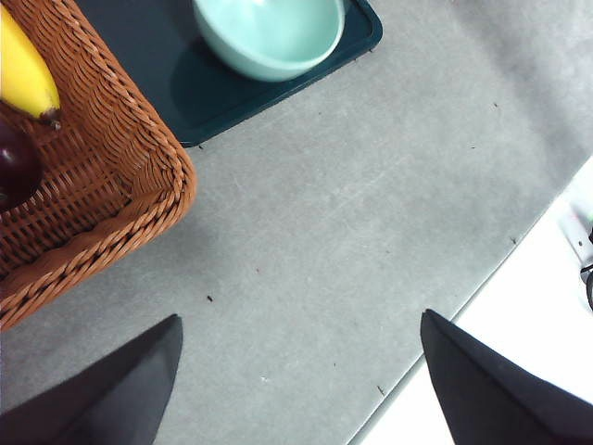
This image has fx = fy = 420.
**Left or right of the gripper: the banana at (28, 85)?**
Left.

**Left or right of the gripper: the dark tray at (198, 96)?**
Left.

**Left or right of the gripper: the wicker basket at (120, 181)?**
Left.

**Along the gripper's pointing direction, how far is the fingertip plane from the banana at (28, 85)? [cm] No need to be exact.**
17 cm.

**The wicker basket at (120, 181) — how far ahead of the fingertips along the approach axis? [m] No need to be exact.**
0.19 m.

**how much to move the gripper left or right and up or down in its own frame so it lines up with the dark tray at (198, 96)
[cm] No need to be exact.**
Left 9 cm, up 5 cm.

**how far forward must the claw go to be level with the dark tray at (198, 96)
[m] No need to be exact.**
0.26 m.

